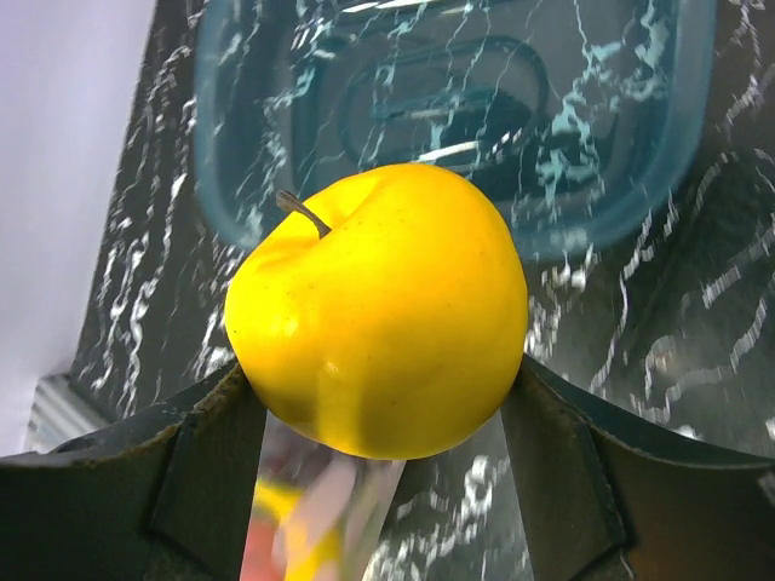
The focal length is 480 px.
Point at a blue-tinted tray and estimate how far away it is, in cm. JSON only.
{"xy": [606, 206], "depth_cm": 32.7}
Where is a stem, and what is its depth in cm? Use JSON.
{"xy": [303, 212], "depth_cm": 12.2}
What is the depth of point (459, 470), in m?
0.38
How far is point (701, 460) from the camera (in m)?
0.07
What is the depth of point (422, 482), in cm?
39.7
